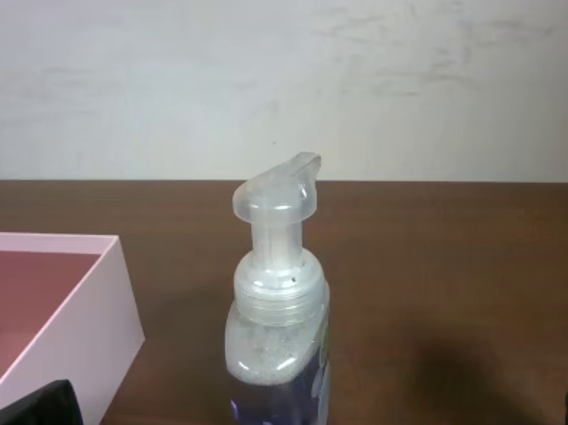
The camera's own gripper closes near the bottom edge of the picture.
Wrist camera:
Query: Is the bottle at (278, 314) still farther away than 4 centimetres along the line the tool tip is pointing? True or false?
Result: True.
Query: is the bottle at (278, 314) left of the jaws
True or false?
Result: True.
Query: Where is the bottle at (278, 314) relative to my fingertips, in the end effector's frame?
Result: 1.2 centimetres to the left, 4.2 centimetres down and 9.5 centimetres forward.
